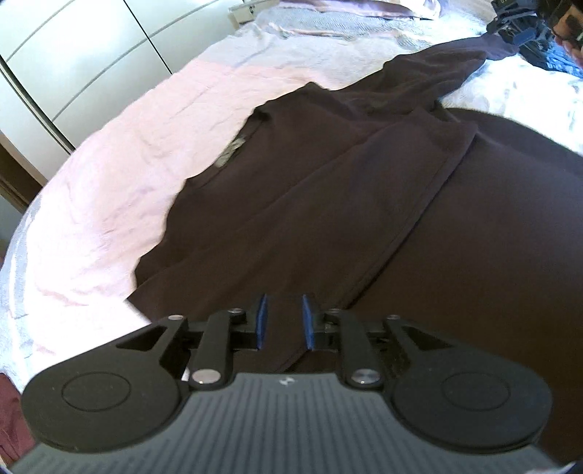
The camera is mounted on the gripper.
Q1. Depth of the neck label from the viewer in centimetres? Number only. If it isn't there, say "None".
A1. 38.4

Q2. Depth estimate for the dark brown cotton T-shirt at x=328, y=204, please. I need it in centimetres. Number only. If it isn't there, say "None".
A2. 27.3

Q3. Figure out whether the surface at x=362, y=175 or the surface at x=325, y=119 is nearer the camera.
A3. surface at x=362, y=175

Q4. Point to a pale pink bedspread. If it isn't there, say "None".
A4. x=120, y=175

